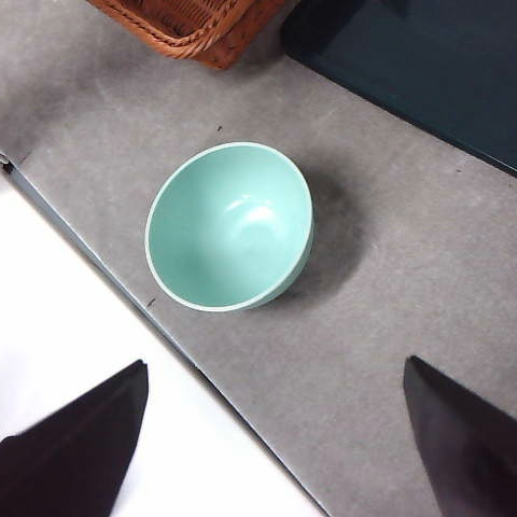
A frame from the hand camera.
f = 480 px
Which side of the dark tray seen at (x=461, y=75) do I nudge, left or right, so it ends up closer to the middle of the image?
right
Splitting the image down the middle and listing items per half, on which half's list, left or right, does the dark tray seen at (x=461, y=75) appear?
right
